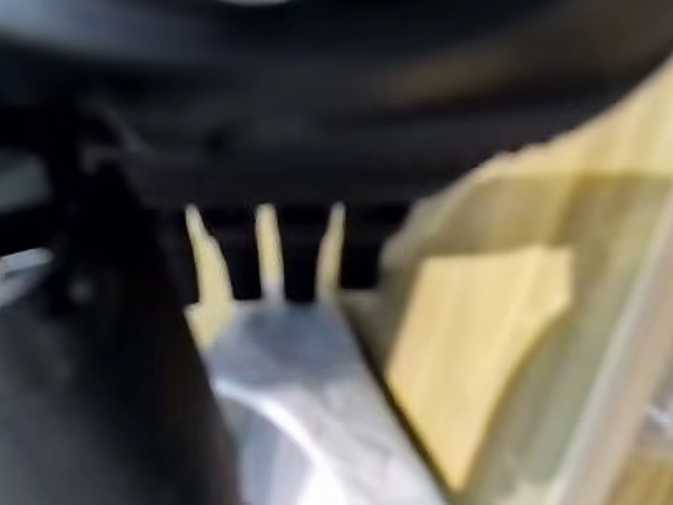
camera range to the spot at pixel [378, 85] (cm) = 5.0
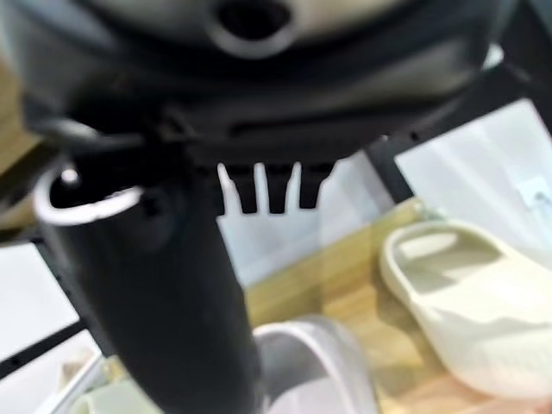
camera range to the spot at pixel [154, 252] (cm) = 6.1
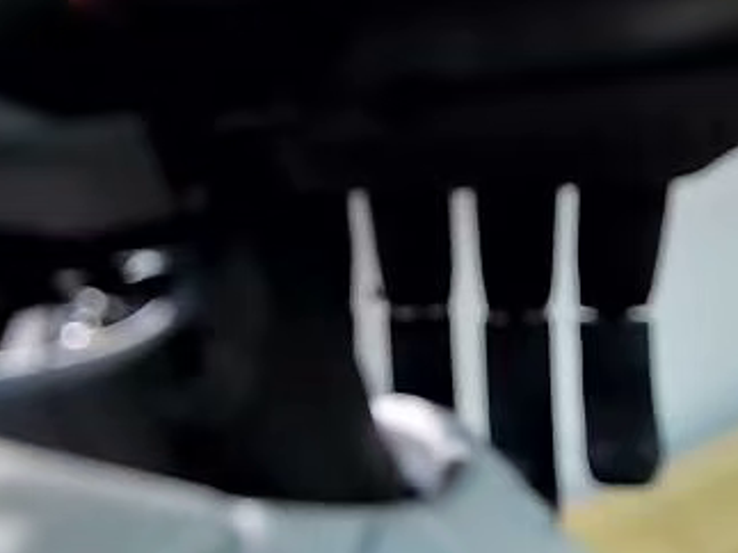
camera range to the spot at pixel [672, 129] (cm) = 5.7
